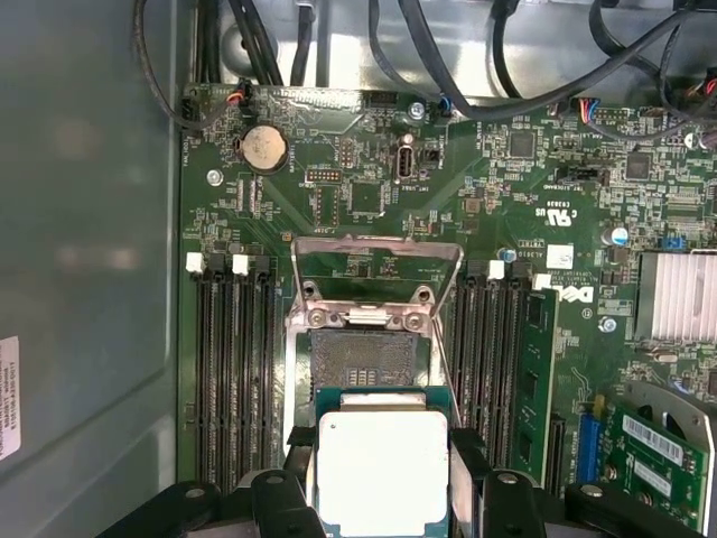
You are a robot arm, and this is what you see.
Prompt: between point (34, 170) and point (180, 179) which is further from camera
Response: Point (180, 179)

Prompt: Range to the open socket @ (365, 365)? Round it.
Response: About 0.22 m

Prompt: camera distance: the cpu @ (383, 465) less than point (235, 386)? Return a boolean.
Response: True

